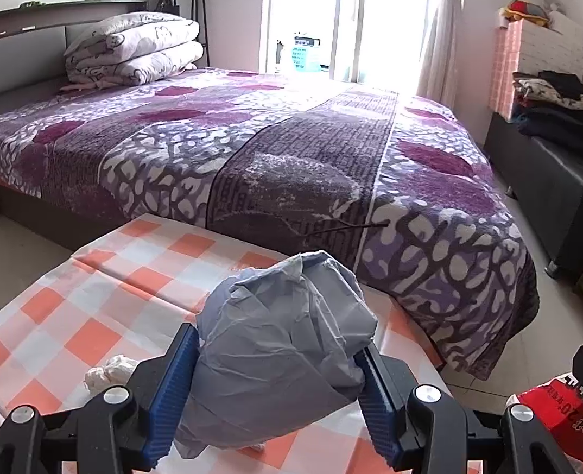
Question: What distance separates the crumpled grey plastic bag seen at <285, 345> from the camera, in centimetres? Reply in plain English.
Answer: 9.6 cm.

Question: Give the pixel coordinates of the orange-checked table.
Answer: <62, 340>

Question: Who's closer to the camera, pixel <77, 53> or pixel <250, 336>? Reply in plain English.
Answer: Pixel <250, 336>, I think.

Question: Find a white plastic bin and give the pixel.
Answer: This image doesn't seem to have a white plastic bin in it.

